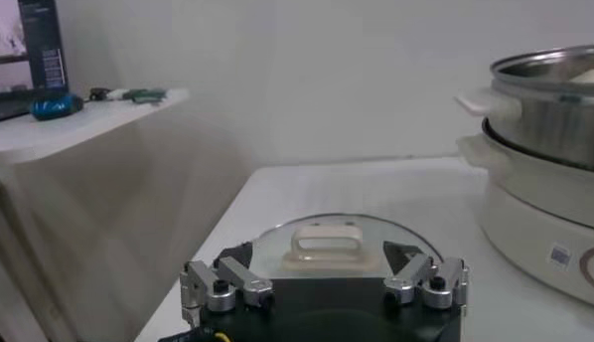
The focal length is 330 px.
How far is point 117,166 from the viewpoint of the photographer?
0.88 metres

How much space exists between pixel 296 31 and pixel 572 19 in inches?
19.35

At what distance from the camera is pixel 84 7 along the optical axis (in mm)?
721

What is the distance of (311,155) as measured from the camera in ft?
2.52

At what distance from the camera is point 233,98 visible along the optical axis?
2.446 feet

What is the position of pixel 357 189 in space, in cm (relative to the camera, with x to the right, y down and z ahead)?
(11.5, 3.5, 62.7)

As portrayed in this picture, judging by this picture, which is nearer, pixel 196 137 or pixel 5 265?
pixel 196 137

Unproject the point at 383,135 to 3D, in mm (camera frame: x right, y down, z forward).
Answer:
(191, -77, 719)

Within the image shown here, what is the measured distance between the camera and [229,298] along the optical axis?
15.4 centimetres

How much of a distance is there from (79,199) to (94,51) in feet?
1.43

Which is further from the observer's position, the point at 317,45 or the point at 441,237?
the point at 317,45

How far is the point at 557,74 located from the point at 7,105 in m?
0.93

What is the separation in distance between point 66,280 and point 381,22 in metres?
1.26

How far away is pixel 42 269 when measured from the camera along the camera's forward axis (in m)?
1.11

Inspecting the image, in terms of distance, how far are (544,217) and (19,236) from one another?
1378 millimetres

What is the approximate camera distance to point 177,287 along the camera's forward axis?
1.411 ft

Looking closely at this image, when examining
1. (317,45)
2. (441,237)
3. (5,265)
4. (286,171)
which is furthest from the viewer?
(5,265)

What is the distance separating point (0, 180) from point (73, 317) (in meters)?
0.56

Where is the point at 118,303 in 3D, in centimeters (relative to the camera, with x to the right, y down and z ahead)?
(-61.1, 45.3, 111.4)

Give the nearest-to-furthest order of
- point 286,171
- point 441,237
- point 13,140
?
1. point 13,140
2. point 441,237
3. point 286,171

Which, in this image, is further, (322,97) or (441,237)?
(322,97)

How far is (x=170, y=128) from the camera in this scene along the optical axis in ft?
2.63

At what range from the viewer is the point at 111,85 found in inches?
31.02
